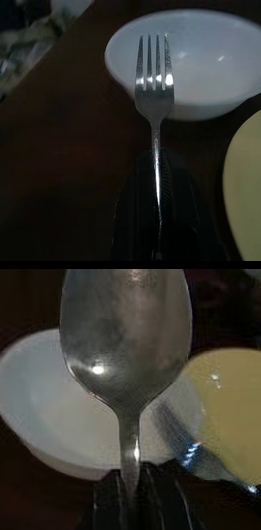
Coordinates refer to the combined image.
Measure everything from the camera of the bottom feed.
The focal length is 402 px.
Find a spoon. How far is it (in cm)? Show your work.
Position in the image: (125, 312)
Edges: (62, 349), (187, 354)
Apparent size = √((187 - 62)² + (354 - 349)²) = 125 px
Actual size ≈ 3.9 cm
Distance from the camera = focal length × actual size / apparent size = 402 × 3.9 / 125 = 12.5 cm
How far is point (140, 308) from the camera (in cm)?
11.5
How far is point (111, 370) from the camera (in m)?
0.12
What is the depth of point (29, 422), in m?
0.28
